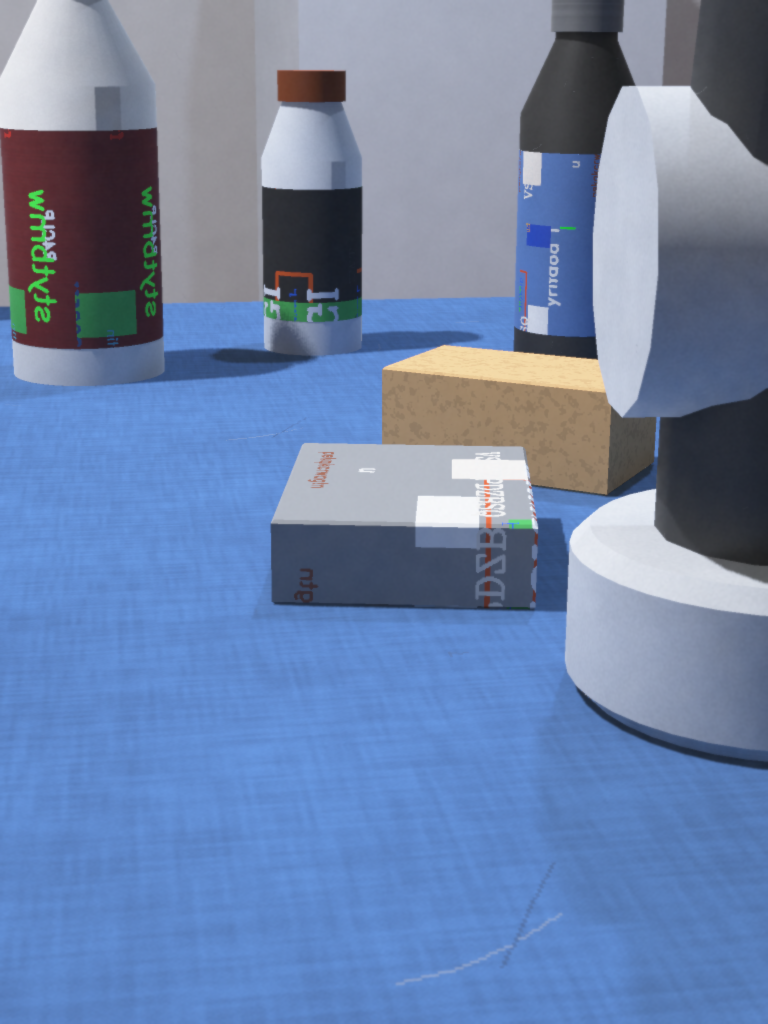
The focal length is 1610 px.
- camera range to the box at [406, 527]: 0.387 m
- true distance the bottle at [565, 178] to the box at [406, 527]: 0.316 m
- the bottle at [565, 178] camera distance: 0.661 m
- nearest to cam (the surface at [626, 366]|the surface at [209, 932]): The surface at [209, 932]
